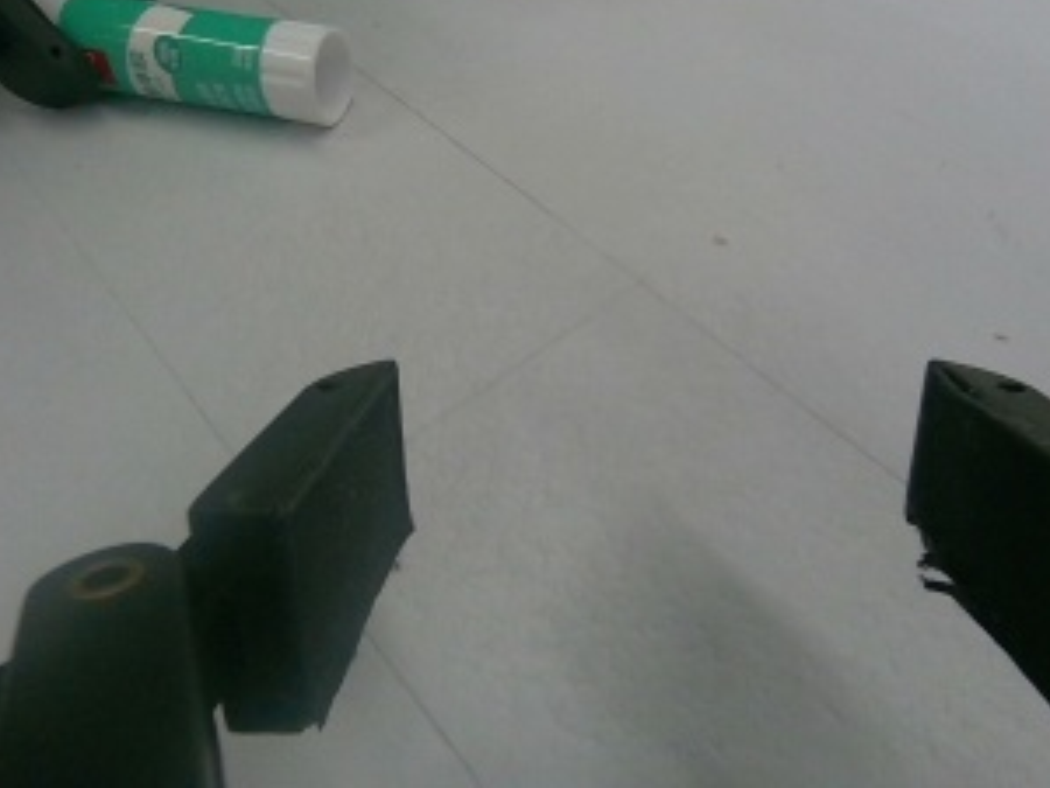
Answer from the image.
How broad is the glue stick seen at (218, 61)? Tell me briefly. Somewhere near 2.3 cm.
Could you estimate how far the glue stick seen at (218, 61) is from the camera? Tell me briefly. Around 19.8 cm.
